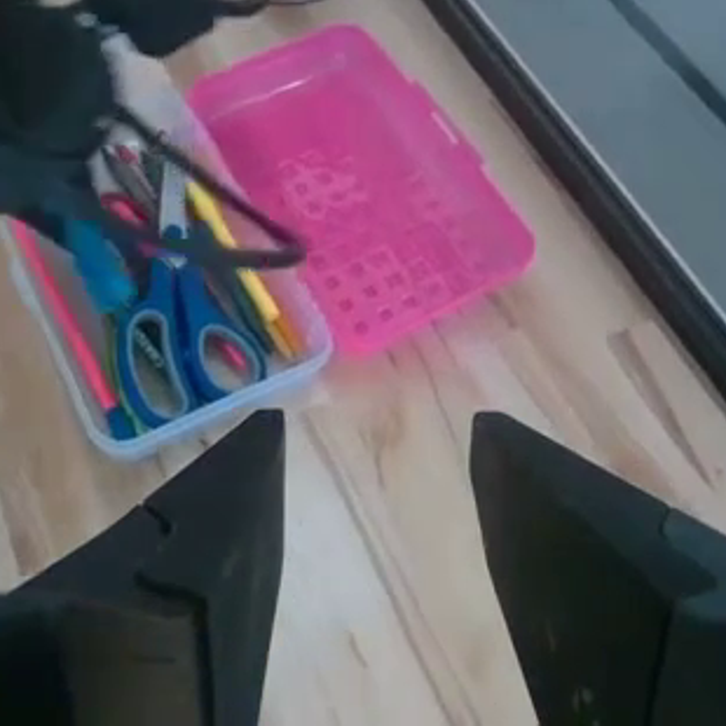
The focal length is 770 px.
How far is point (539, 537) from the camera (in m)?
0.082
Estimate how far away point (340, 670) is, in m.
0.349
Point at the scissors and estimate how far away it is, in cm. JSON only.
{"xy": [174, 314], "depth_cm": 41.1}
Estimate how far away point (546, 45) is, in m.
1.955
